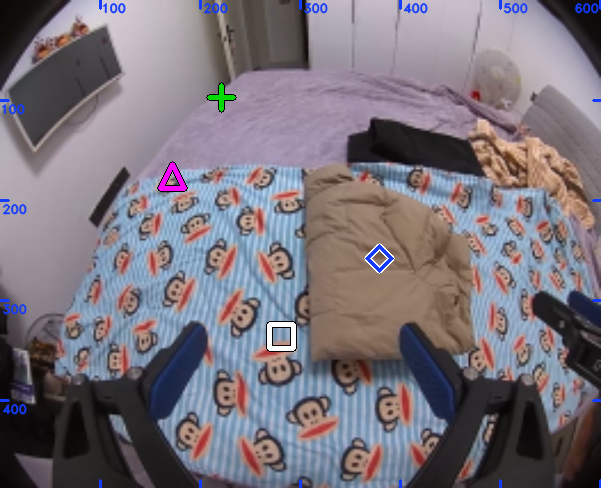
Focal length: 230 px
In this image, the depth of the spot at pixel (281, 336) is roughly 39cm.
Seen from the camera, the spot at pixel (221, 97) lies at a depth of 90cm.
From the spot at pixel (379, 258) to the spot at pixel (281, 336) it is 21cm.
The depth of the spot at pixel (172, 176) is 59cm.
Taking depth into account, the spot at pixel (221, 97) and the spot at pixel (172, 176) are 63cm apart.
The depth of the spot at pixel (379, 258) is 34cm.
